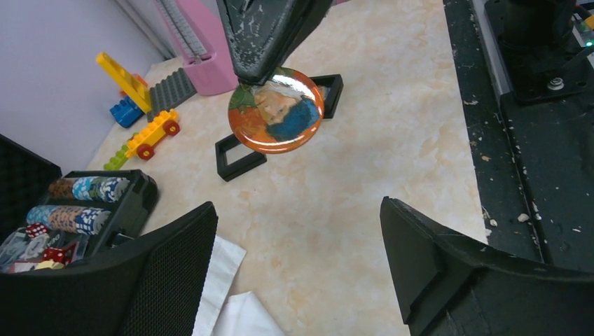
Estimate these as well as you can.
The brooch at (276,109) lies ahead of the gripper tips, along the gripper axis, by 0.025 metres.
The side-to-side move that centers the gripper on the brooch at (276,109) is 0.011 metres to the left.
